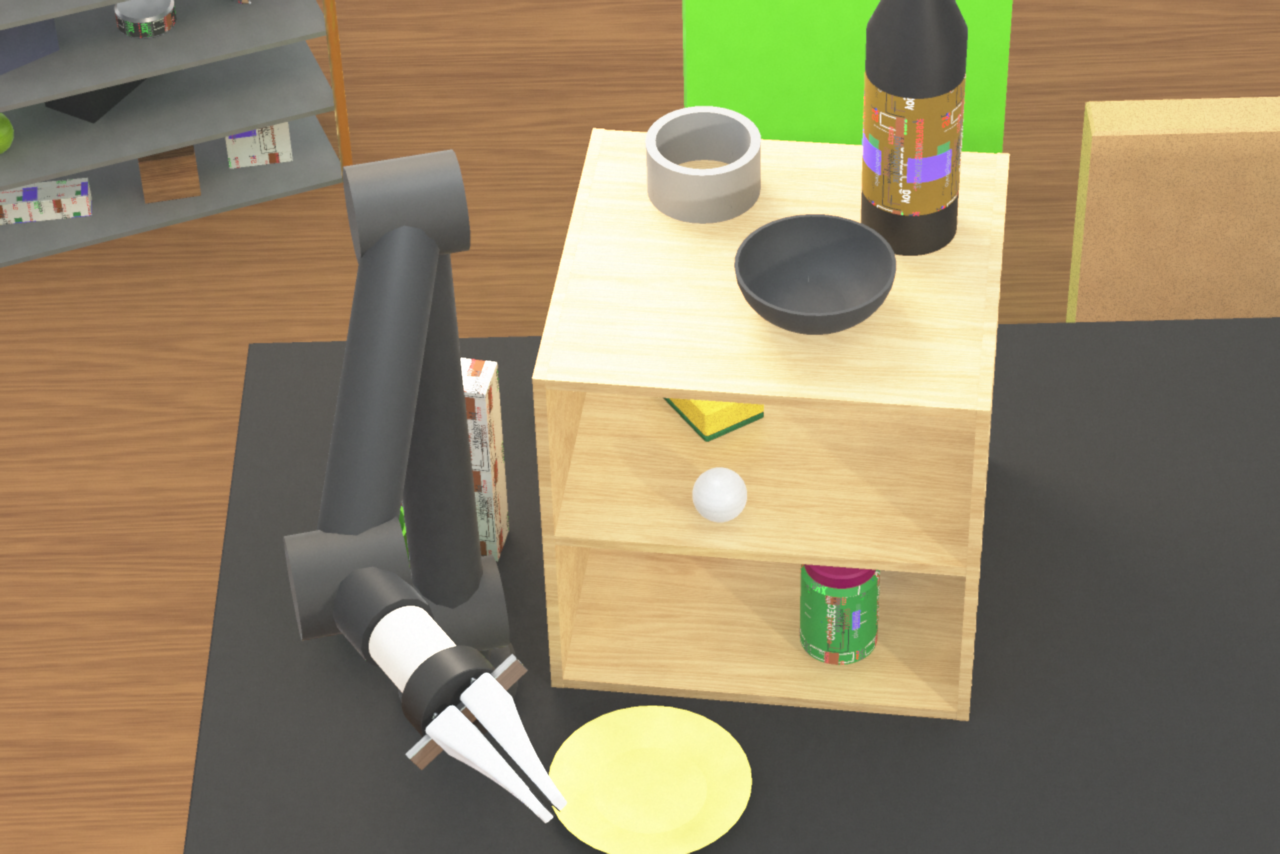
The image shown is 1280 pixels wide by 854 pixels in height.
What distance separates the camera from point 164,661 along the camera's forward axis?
3856mm

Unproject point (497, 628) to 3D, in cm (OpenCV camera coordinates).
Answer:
(-11.3, 15.9, 243.6)

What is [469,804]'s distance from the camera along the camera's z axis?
2.430 meters

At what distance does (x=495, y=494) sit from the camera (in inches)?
101.97

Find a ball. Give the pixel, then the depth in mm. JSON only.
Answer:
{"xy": [719, 494], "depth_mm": 2385}

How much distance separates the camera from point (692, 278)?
238.4 centimetres

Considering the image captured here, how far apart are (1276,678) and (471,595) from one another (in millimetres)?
660

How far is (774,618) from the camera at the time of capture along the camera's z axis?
8.402 feet

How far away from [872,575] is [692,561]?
20.5 cm

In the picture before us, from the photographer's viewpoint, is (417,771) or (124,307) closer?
(417,771)

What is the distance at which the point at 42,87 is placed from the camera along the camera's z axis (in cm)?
431.5

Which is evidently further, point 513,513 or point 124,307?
point 124,307

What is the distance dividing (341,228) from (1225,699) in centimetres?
226.3

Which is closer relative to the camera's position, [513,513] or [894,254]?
[894,254]

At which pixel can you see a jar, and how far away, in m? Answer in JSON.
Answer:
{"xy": [839, 612], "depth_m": 2.471}

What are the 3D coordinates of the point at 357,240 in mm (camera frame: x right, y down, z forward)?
(-204, -135, 2228)

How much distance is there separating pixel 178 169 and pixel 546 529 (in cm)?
224.2

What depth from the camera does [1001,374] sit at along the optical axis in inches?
110.18

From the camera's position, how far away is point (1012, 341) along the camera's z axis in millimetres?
2833
